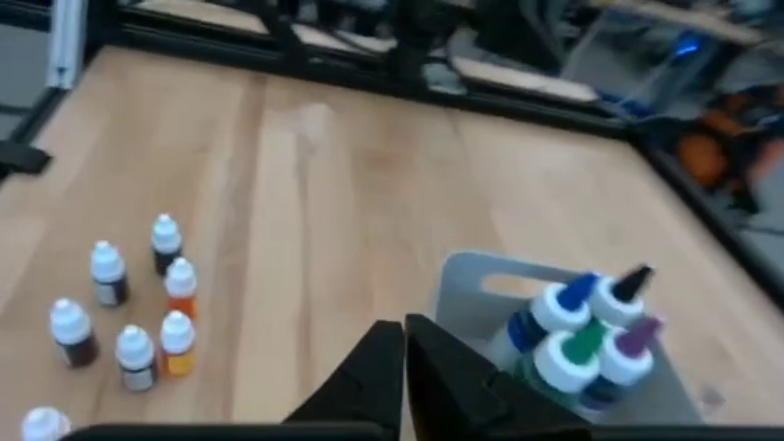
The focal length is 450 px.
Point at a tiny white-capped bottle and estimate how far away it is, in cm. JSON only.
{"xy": [108, 263], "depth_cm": 26.4}
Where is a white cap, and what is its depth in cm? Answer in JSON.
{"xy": [45, 423], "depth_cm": 19.4}
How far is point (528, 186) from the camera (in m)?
0.512
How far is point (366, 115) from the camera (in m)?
0.538
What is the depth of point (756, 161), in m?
2.290
